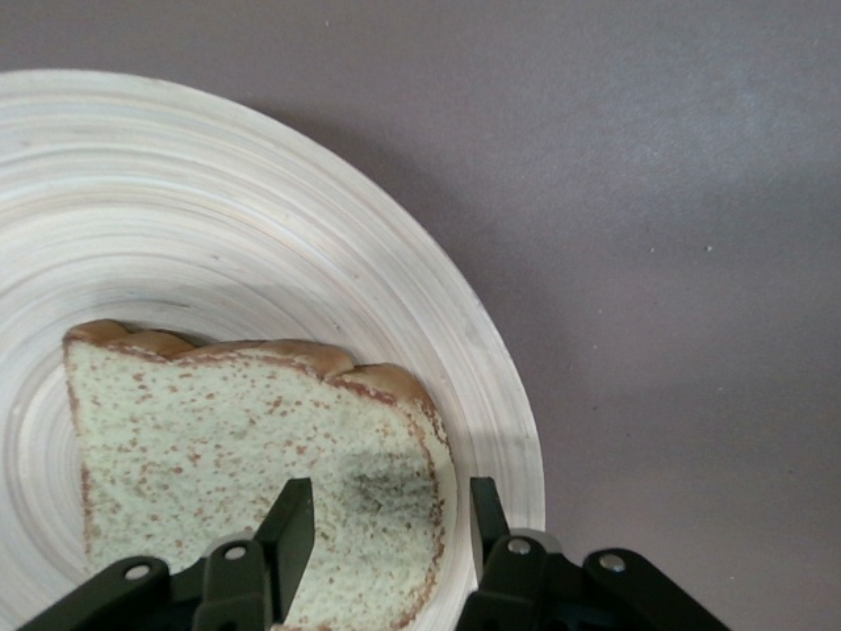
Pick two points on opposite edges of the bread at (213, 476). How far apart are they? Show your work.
Real span ≈ 13.8 cm
Edge pixels: (81, 462), (455, 502)
Span in pixels = √((455 − 81)² + (502 − 462)²) = 376 px
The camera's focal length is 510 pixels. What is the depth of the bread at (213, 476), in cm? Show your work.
Distance = focal length × real span / span in pixels = 510 × 13.8 / 376 = 18.7 cm
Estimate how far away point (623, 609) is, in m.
0.094
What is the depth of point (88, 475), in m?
0.186
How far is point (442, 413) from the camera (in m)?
0.182
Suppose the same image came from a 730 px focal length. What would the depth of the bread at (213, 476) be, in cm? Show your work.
Distance = focal length × real span / span in pixels = 730 × 13.8 / 376 = 26.8 cm
